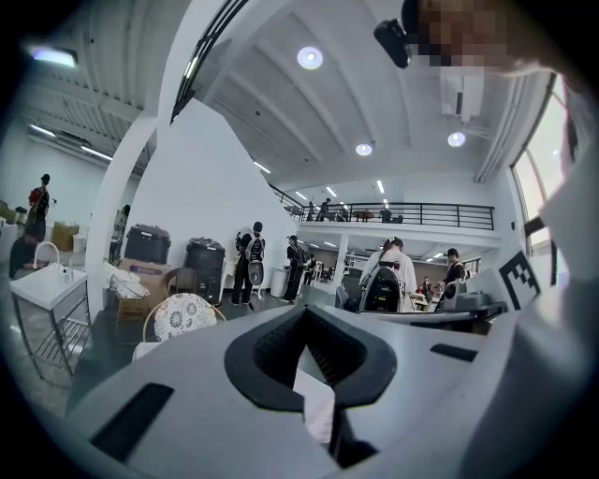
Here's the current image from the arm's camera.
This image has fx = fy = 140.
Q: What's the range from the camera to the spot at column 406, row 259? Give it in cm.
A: 108.0cm
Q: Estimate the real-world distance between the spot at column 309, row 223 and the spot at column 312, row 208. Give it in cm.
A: 99.4cm
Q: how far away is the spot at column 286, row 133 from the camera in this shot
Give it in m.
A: 4.832m
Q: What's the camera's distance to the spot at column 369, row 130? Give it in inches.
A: 157.7in
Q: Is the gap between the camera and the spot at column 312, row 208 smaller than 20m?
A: yes
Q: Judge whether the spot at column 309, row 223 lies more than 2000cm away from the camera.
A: no
